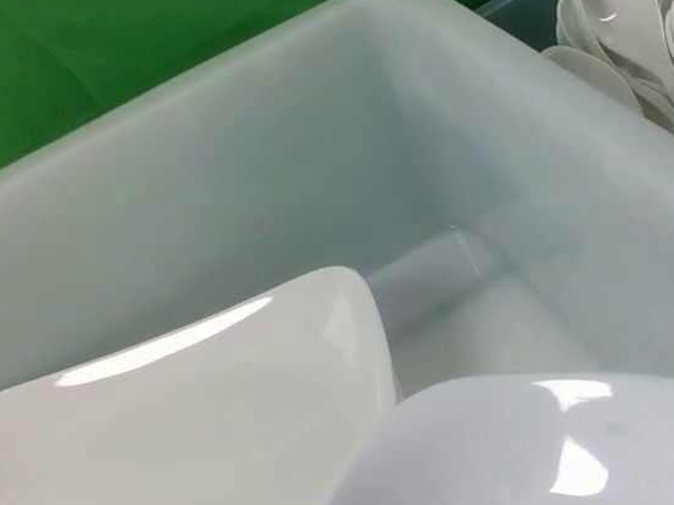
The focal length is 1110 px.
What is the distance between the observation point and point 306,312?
1.830ft

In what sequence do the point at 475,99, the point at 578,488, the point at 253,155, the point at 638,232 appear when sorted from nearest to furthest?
the point at 578,488 < the point at 638,232 < the point at 475,99 < the point at 253,155

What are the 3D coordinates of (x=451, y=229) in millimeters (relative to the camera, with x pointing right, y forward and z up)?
(66, 643, 13)

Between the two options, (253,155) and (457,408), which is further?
(253,155)

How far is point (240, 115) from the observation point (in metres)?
0.580

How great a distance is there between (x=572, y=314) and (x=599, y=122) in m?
0.144

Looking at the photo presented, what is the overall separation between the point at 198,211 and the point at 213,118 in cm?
5.1

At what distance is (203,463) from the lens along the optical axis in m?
0.536

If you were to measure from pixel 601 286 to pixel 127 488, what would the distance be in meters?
0.243

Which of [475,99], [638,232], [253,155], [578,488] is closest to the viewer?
[578,488]

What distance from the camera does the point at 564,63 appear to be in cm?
54.5

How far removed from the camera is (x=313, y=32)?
0.575 m

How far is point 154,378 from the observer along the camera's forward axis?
57.6 cm

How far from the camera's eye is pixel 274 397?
54.6 cm

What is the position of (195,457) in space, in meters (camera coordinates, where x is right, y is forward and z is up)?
(-0.065, 0.540, -0.096)

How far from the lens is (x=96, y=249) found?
0.589 meters

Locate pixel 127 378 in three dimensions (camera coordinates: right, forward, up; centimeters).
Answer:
(-10.2, 58.1, -6.3)

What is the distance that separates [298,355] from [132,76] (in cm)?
17.4

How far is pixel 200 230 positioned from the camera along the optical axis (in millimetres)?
601

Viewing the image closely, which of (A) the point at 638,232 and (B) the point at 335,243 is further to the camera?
(B) the point at 335,243

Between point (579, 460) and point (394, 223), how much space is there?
14.12 inches

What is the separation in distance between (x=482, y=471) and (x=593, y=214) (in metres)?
0.159

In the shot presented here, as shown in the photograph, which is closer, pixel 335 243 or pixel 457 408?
pixel 457 408
